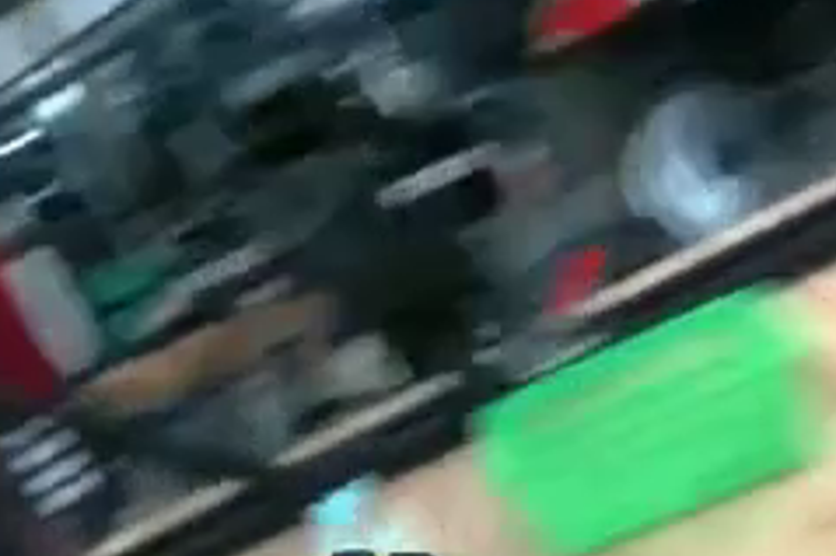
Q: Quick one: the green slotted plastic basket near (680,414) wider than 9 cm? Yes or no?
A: yes
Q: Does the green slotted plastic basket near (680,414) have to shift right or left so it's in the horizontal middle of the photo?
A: left
